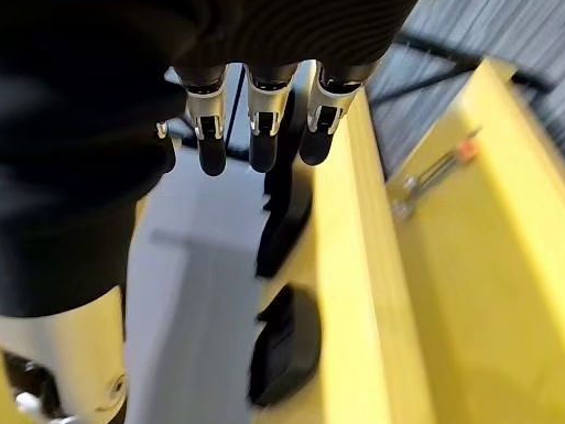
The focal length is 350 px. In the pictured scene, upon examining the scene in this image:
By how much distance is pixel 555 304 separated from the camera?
53.5 centimetres

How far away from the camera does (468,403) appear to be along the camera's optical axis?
620mm

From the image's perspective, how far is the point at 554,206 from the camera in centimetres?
57.6

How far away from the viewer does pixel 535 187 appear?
611mm

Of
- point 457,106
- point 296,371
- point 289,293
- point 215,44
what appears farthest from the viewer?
point 457,106

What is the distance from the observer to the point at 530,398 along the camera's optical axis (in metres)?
0.53

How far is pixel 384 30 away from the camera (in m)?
0.09

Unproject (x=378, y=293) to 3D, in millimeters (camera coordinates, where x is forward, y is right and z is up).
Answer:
(342, 90, -78)

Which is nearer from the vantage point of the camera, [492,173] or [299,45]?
[299,45]

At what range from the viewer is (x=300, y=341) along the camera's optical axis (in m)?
0.40

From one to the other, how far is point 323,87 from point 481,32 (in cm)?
118.7

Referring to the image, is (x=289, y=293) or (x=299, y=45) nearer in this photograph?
(x=299, y=45)

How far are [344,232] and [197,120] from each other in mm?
286

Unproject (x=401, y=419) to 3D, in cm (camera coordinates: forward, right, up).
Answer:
(28.0, 9.2, -16.3)

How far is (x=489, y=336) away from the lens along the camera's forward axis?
0.61 meters

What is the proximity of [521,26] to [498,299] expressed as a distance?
725mm

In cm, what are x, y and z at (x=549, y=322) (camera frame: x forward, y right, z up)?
(53.7, 37.7, -15.8)

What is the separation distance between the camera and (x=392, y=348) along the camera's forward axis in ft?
1.03

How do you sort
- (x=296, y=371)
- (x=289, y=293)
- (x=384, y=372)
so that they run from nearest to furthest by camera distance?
1. (x=384, y=372)
2. (x=296, y=371)
3. (x=289, y=293)

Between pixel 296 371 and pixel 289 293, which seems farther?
pixel 289 293

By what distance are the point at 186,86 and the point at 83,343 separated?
10.3cm

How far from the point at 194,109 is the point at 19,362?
0.11 meters

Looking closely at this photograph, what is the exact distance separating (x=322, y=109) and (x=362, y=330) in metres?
0.25
